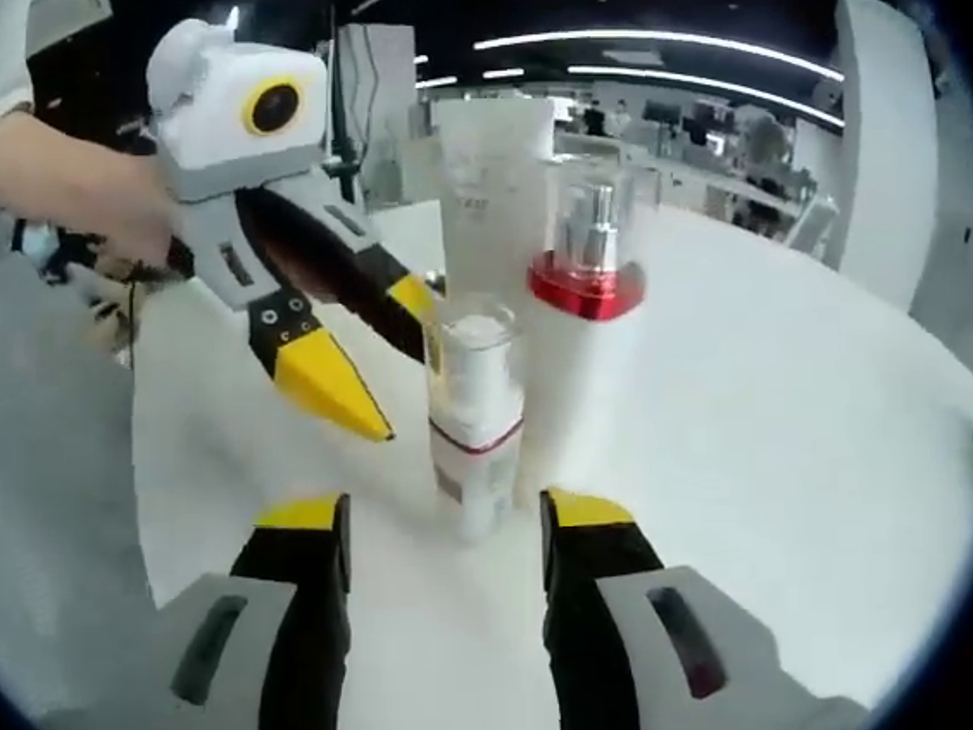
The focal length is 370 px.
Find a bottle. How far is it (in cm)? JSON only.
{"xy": [477, 397], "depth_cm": 11.3}
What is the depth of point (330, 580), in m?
0.064
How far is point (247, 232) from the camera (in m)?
0.137
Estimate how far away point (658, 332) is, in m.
0.316
